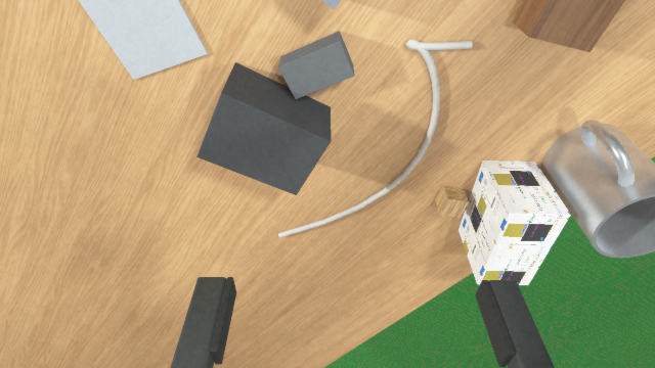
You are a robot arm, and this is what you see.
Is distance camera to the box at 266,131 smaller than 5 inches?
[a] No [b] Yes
[a]

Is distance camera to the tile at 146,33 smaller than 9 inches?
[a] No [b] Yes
[a]

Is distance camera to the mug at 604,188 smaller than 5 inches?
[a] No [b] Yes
[a]

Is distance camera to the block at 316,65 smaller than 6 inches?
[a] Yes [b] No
[b]

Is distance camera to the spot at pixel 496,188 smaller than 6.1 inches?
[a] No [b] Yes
[a]

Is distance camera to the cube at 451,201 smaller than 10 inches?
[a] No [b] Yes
[a]

